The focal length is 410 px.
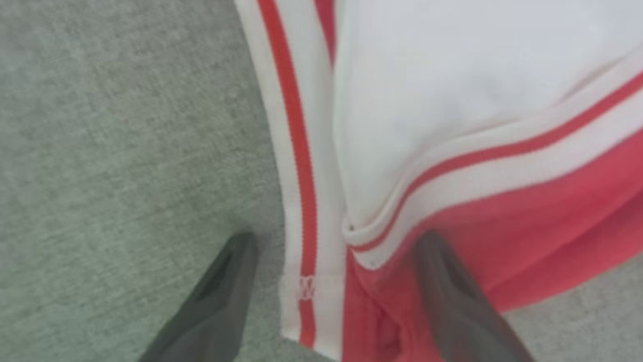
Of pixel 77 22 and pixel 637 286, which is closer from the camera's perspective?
pixel 77 22

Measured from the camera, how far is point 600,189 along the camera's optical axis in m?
0.09

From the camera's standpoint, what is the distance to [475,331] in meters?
0.07

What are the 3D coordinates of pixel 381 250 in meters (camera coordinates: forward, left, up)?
(0.094, -0.014, -0.016)

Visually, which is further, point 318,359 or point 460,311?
point 318,359

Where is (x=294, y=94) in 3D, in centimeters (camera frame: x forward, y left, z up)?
(8.8, 0.6, 1.8)

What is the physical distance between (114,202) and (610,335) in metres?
0.14

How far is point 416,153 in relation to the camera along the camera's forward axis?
9.1 cm

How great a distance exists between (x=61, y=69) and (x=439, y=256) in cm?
8.7

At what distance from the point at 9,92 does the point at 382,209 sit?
0.267 ft

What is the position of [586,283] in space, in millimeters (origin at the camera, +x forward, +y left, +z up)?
(104, -74, -28)

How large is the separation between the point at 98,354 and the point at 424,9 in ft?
0.36

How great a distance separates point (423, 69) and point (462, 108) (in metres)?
0.01

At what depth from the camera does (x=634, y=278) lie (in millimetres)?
106

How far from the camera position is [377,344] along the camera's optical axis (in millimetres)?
99

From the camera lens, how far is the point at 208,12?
0.09 metres

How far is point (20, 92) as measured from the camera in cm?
8.6

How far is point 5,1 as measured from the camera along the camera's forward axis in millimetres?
83

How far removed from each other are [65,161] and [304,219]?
0.05 m

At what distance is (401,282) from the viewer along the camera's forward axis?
0.10 metres
